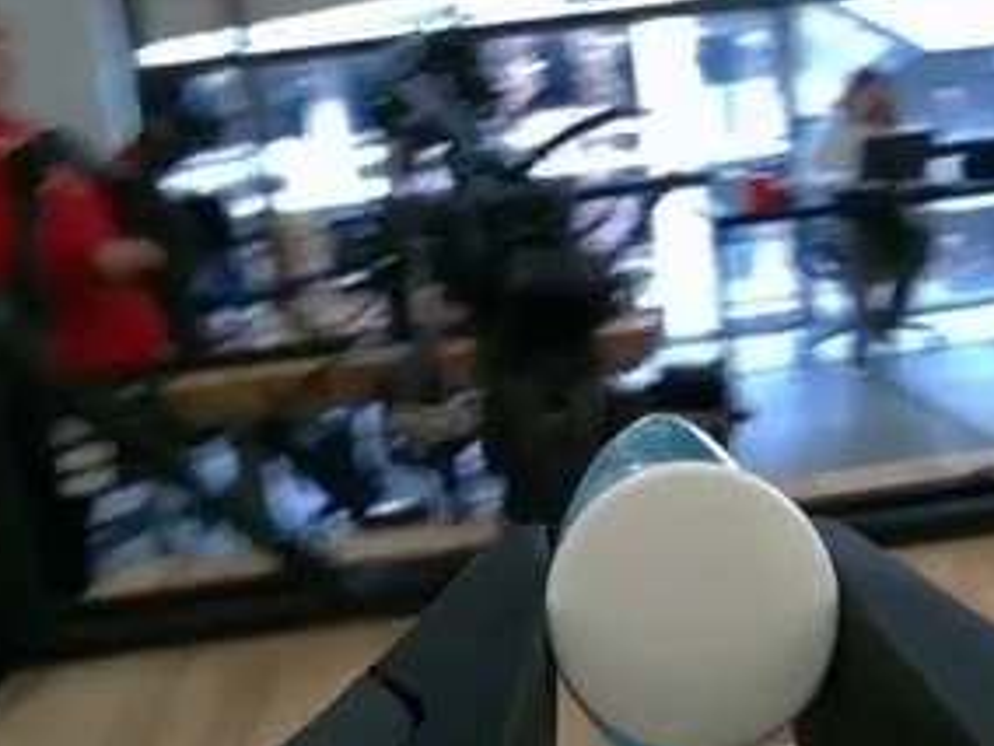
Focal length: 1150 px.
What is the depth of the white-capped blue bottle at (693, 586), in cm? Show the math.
Real size ≈ 2.2 cm
Edges: (578, 703), (783, 497)
Size in pixels = √((783 − 578)² + (703 − 497)²) = 291 px
Distance = focal length × real size / size in pixels = 1150 × 2.2 / 291 = 8.7 cm
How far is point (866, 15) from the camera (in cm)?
444.7
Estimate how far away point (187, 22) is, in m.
3.812
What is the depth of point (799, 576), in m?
0.089
